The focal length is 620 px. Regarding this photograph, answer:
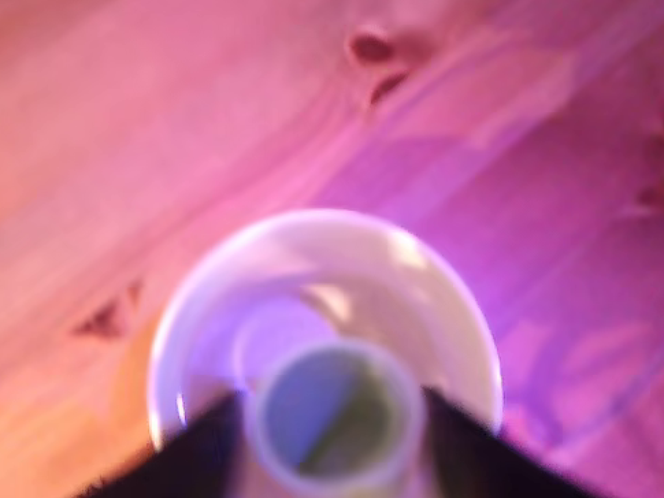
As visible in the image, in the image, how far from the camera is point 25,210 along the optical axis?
8.55 inches

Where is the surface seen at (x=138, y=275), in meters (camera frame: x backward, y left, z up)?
(-0.217, 0.069, -0.009)

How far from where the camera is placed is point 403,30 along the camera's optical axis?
251 millimetres

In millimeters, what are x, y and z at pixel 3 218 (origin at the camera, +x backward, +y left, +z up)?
(-216, 116, 11)

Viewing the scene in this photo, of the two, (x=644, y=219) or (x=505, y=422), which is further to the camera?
(x=644, y=219)

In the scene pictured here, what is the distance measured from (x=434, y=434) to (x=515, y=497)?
0.088ft

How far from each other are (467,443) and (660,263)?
0.18m

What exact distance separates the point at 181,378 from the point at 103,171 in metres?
0.11

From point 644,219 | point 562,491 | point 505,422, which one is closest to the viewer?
point 562,491

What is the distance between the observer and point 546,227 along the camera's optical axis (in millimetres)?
239

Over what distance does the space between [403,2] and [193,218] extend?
12.2 cm

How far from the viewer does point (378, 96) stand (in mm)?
243

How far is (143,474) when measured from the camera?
0.09 meters

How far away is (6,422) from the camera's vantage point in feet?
0.66

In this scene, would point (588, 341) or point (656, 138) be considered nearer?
point (588, 341)

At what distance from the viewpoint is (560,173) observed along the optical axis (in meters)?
0.24

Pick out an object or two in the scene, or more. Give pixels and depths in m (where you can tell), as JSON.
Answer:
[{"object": "cup", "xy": [463, 305], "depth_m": 0.149}, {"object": "pale capsule", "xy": [338, 416]}]

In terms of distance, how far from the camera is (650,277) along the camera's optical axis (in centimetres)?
23.9
